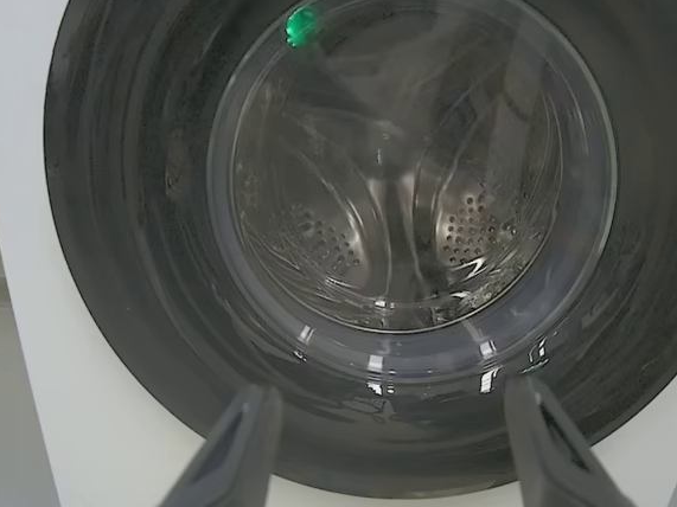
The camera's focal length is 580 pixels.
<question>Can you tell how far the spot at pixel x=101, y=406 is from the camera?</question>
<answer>About 47.7 centimetres.</answer>
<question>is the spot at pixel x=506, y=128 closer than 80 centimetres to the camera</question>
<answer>Yes.</answer>
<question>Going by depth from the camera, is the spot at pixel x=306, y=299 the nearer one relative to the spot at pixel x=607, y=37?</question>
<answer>No.</answer>
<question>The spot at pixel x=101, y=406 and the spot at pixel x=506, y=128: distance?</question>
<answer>About 37.3 centimetres.</answer>
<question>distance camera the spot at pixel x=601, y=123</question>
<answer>About 37.9 centimetres.</answer>
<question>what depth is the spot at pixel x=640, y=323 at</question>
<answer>About 40.3 centimetres.</answer>
